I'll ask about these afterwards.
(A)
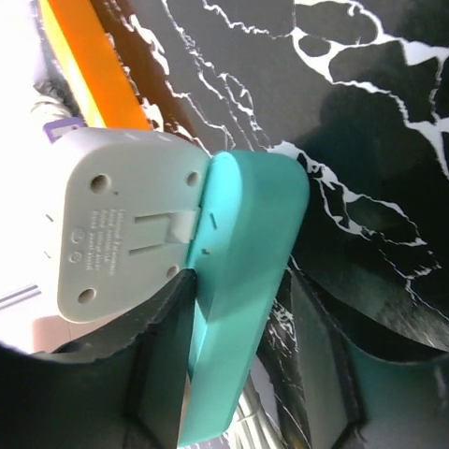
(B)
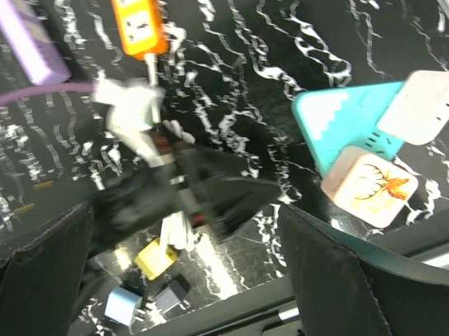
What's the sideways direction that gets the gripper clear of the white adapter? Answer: left
